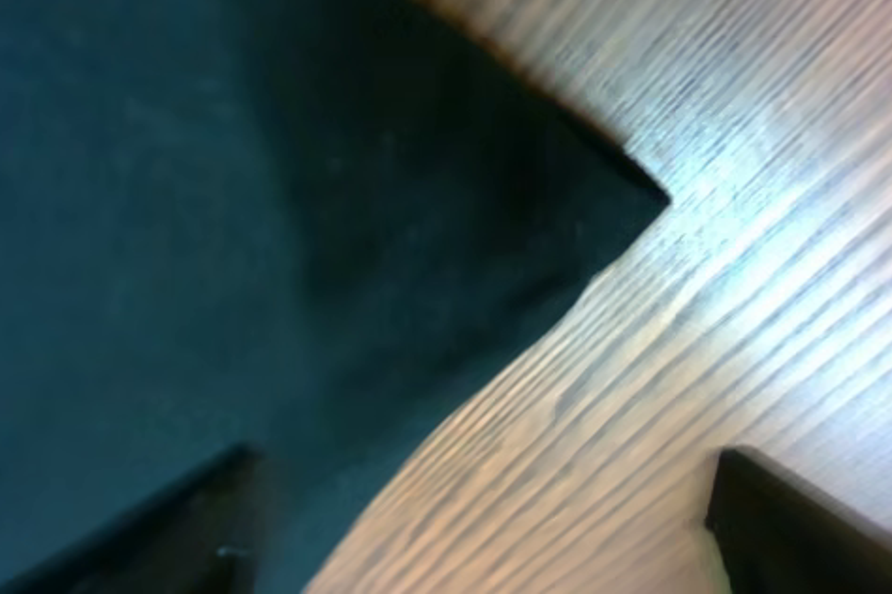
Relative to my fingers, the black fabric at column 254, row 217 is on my left.
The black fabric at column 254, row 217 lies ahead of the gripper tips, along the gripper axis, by 2.5 in.
